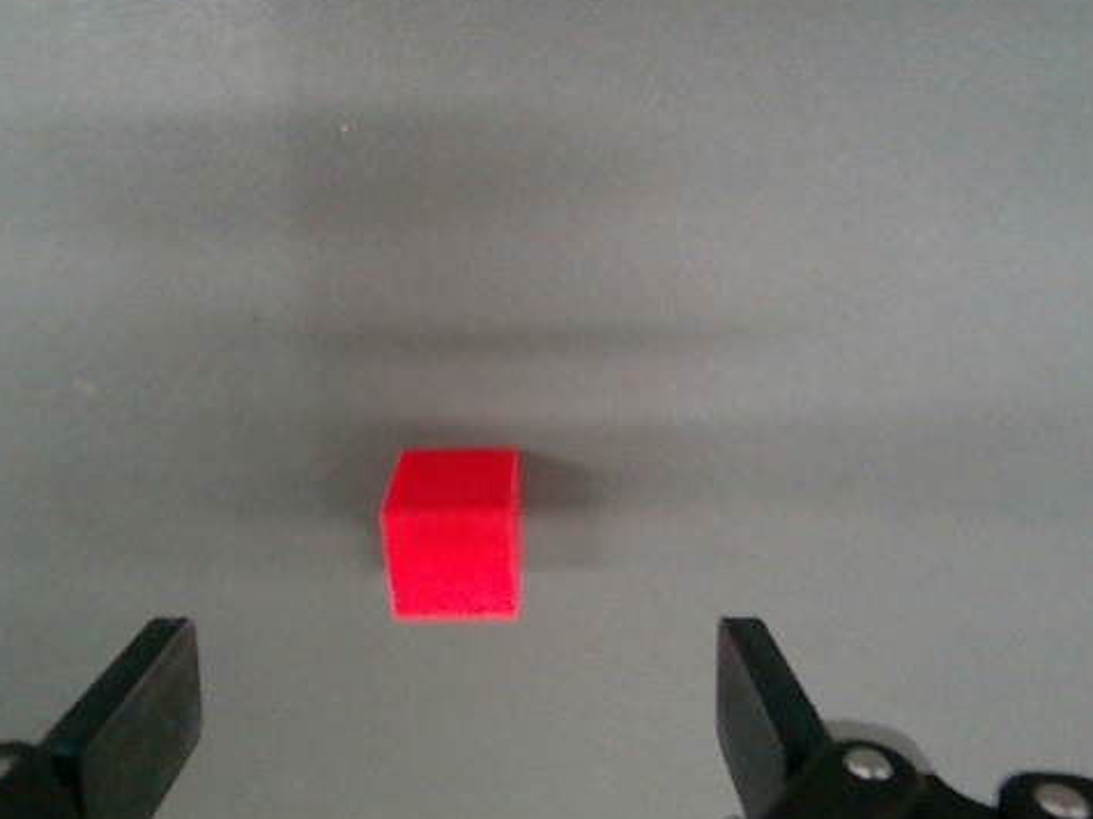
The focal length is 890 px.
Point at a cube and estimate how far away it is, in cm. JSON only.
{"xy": [449, 532], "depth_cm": 23.9}
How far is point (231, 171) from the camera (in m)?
0.243
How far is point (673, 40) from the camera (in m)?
0.226
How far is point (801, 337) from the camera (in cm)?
25.1
